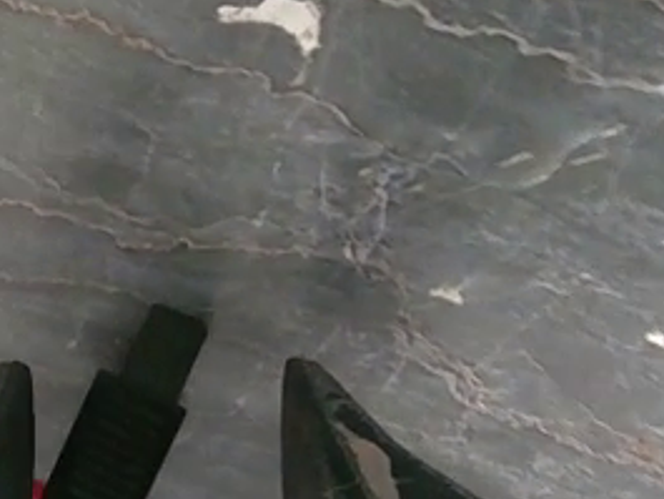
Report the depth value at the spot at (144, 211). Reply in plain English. The camera depth at the spot at (144, 211) is 13.8 cm.
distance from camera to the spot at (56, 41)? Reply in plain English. From the lens, the spot at (56, 41) is about 11.8 cm away.
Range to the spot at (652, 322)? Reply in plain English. The distance from the camera to the spot at (652, 322) is 13.9 cm.
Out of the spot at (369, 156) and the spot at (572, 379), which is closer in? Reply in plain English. Out of the spot at (369, 156) and the spot at (572, 379), closest to the camera is the spot at (369, 156).
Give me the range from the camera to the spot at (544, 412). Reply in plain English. The spot at (544, 412) has a depth from the camera of 15.8 cm.
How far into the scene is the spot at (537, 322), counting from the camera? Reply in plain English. The camera sees the spot at (537, 322) at a depth of 14.3 cm.
